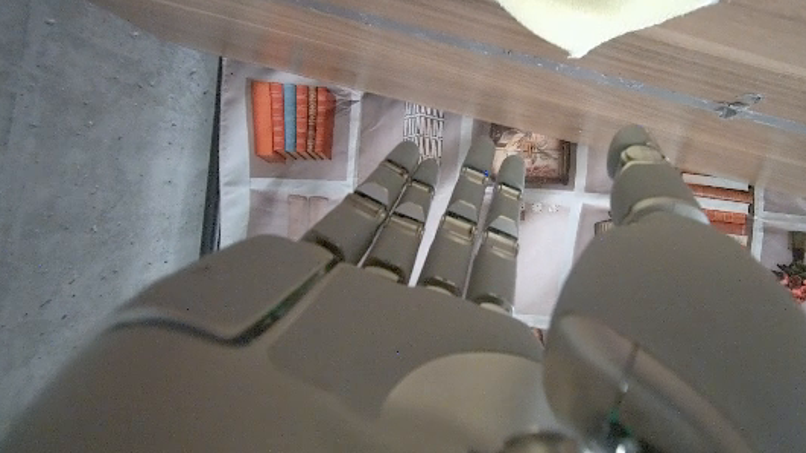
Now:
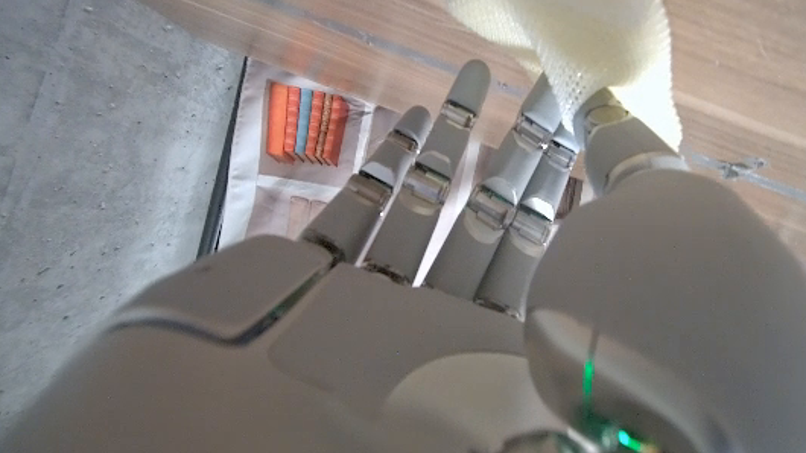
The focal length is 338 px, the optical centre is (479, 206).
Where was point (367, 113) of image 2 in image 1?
[355, 101]
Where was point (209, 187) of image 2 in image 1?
[199, 198]
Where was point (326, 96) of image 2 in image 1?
[310, 89]
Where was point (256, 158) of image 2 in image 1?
[246, 162]
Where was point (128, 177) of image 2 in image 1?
[116, 196]
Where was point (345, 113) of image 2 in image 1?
[333, 104]
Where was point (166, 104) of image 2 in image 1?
[144, 115]
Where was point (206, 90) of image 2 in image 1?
[182, 97]
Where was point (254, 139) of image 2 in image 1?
[241, 142]
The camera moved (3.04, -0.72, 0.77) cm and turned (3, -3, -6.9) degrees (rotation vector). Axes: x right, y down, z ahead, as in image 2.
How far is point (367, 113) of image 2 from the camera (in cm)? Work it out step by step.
In image 1: (355, 101)
Lens distortion: small, but non-square pixels can throw off triangulation
Depth by eye ~ 54.5 cm
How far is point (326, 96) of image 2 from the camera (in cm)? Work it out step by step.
In image 1: (310, 89)
Lens distortion: small, but non-square pixels can throw off triangulation
Depth by eye ~ 54.5 cm
